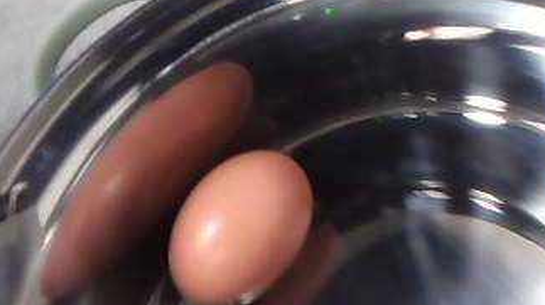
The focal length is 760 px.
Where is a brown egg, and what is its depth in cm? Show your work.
Position in the image: (242, 226)
Endpoints: (179, 290), (300, 168)
Apparent size = √((300 − 179)² + (290 − 168)²) = 172 px
True size ≈ 5.4 cm
Depth = focal length × true size / apparent size = 760 × 5.4 / 172 = 23.9 cm
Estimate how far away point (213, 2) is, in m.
0.234
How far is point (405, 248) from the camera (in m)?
0.274
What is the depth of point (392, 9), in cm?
23.5
